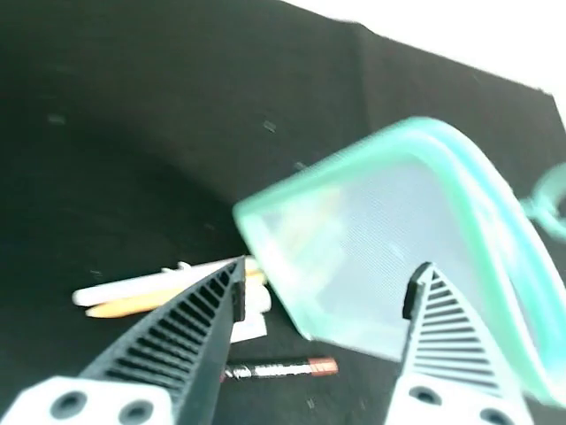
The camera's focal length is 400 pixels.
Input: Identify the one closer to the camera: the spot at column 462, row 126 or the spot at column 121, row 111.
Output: the spot at column 121, row 111
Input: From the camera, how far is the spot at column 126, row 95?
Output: 13.0 in
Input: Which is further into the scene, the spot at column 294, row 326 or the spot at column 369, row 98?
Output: the spot at column 369, row 98
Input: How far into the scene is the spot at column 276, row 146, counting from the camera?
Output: 14.8 in
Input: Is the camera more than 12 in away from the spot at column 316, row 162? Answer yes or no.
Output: yes
